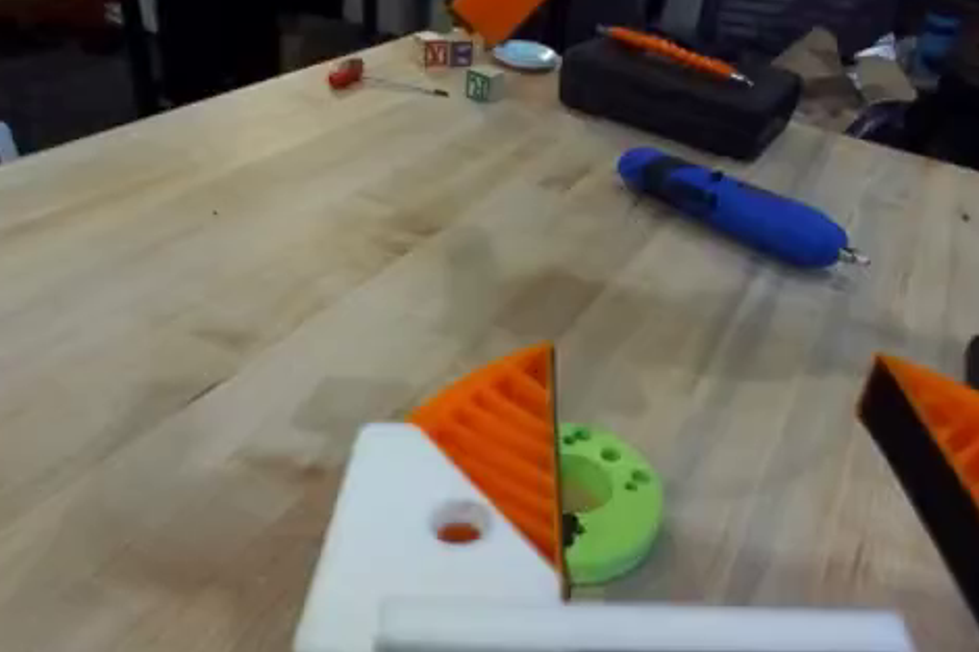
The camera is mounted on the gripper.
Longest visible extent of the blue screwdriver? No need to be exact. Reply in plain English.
It's about 223 mm long.

